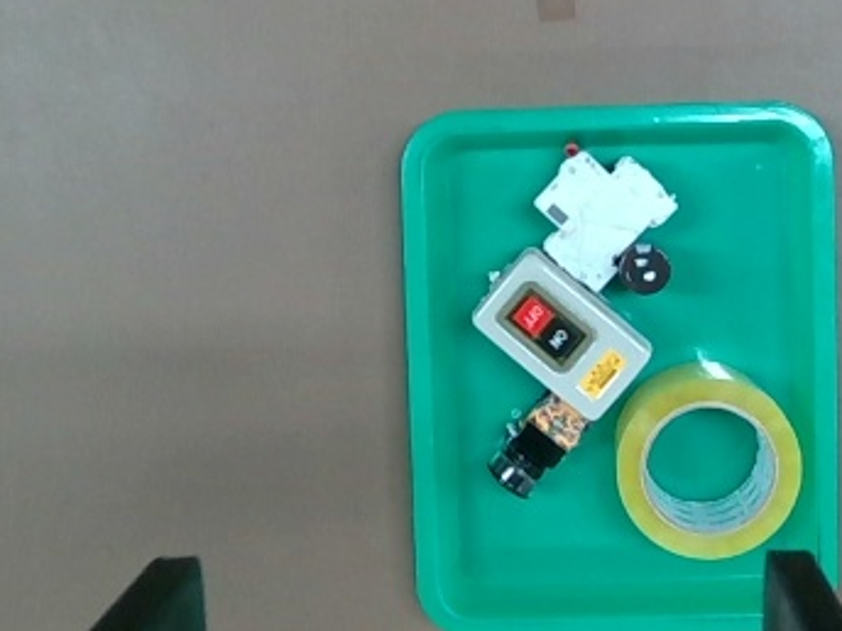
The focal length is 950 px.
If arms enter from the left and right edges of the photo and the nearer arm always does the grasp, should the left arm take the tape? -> no
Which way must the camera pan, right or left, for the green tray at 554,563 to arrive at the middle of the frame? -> right
